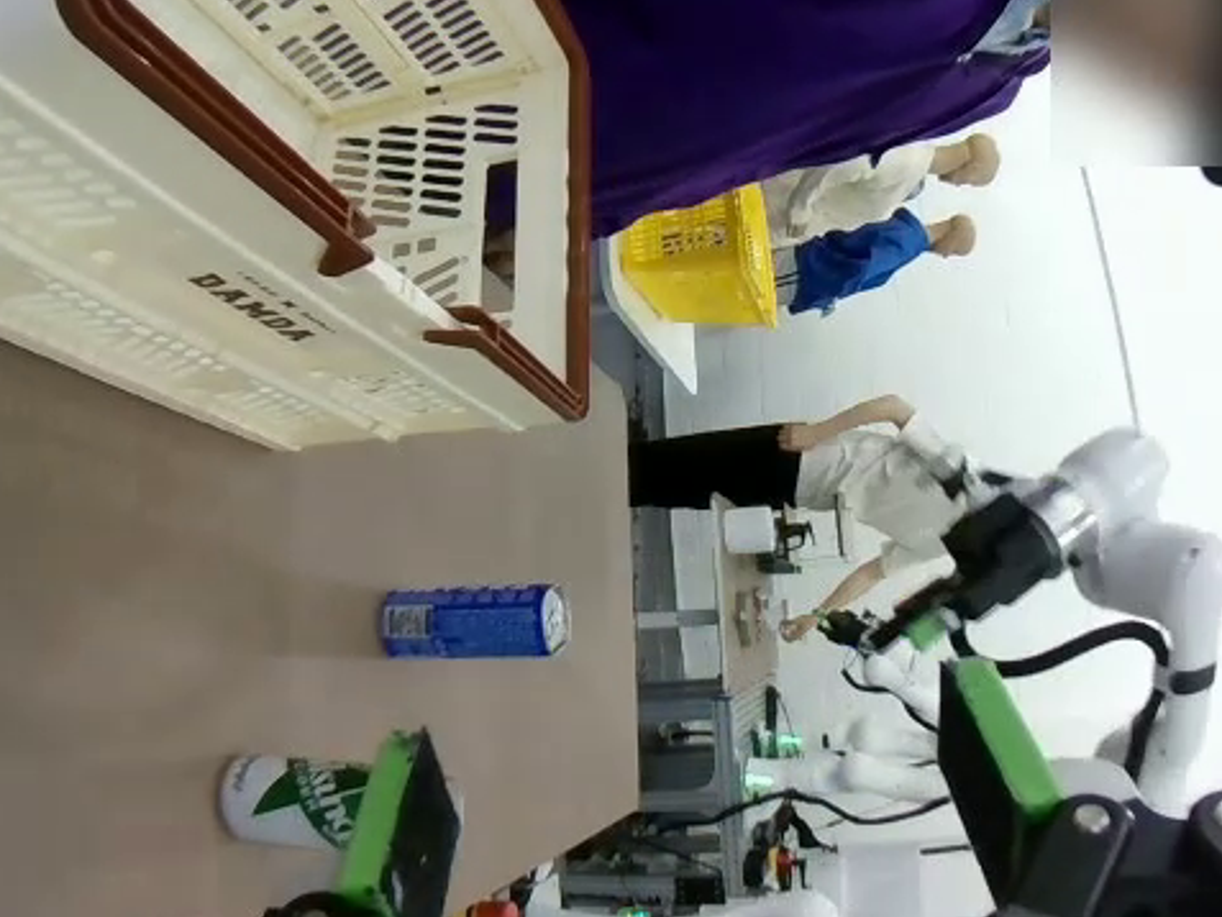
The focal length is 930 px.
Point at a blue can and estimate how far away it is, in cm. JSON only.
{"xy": [477, 621], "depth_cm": 55.7}
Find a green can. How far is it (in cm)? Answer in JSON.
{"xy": [298, 795], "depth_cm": 39.1}
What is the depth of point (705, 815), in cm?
188.3
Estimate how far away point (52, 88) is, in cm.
16.8
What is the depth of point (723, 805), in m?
1.886
